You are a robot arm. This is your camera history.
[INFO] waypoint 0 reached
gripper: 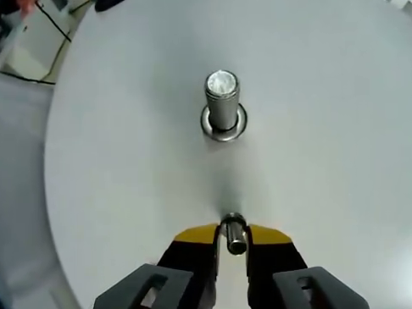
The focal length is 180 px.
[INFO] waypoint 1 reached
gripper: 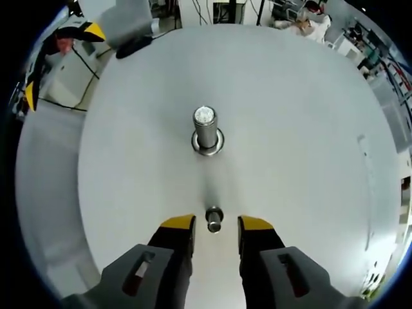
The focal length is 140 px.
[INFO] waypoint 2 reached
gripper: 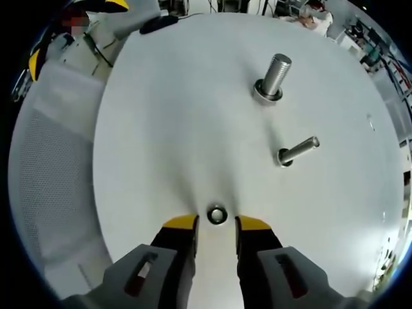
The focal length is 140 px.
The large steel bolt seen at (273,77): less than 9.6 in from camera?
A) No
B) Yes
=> B) Yes
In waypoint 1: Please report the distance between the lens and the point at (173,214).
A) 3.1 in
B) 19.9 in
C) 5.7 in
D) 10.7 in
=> C) 5.7 in
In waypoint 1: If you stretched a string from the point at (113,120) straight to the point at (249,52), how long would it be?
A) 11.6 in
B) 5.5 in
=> A) 11.6 in
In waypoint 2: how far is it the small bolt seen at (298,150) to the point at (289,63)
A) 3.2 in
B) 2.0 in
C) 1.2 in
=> A) 3.2 in
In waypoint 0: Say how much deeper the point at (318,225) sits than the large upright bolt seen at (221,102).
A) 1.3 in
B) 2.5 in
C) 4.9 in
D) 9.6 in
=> A) 1.3 in
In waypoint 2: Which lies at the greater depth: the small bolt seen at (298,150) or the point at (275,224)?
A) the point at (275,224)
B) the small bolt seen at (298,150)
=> A) the point at (275,224)
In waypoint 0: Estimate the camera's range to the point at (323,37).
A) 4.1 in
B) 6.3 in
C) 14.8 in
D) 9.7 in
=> B) 6.3 in
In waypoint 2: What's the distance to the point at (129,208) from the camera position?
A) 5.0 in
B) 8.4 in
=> A) 5.0 in
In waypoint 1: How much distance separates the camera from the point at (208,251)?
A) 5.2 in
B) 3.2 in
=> A) 5.2 in
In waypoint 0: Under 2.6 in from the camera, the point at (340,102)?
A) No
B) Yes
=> A) No
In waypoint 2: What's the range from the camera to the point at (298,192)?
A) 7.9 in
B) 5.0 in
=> B) 5.0 in
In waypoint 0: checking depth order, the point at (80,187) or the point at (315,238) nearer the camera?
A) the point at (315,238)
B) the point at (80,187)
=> A) the point at (315,238)
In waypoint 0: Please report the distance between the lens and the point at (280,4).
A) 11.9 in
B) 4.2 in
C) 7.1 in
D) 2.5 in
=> C) 7.1 in
